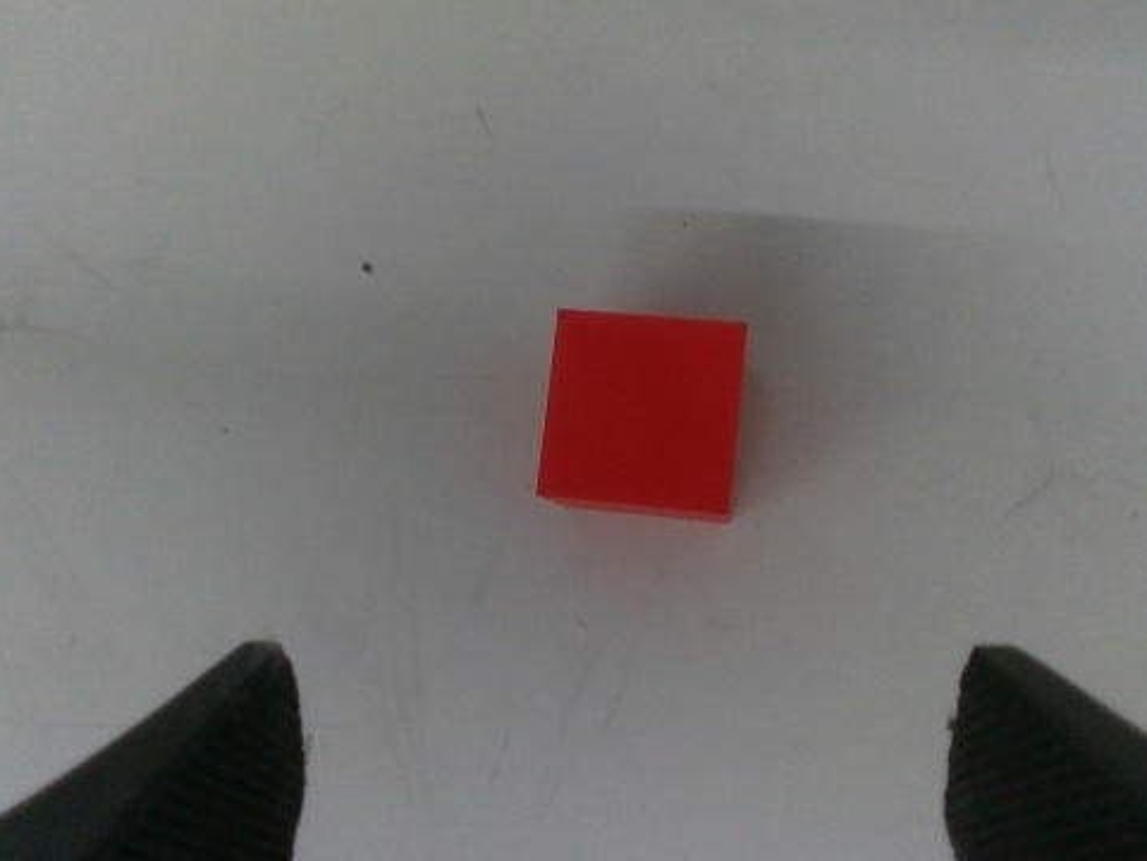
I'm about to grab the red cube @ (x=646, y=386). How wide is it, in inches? 1.9 inches.
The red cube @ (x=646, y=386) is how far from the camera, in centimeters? 28.0 centimeters.
